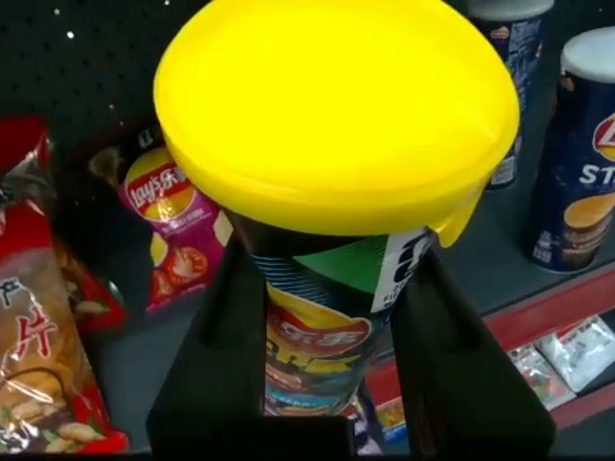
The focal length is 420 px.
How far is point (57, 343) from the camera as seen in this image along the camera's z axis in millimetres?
384

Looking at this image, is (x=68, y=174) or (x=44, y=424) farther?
(x=68, y=174)

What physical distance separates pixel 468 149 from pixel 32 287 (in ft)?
1.493

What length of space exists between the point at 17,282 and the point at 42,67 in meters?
0.221

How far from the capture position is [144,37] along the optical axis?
1.411 ft

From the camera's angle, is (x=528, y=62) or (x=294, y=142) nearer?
(x=294, y=142)

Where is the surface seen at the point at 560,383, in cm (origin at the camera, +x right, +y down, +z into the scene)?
(43.2, 26.2, 72.4)

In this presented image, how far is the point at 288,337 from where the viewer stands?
100 millimetres

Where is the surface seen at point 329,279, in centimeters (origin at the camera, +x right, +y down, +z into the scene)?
(0.4, 0.9, 7.6)

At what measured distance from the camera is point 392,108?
0.065 m

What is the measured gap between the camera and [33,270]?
41.1 cm

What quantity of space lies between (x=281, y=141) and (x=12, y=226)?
18.64 inches

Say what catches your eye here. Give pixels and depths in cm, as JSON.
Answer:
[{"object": "tilted can", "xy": [333, 115], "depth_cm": 6.4}]

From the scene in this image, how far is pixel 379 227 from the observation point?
0.204 ft

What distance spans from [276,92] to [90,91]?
1.525 ft

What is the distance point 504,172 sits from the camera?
47.3 centimetres

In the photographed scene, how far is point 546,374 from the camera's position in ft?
2.387

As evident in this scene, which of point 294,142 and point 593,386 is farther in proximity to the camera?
point 593,386
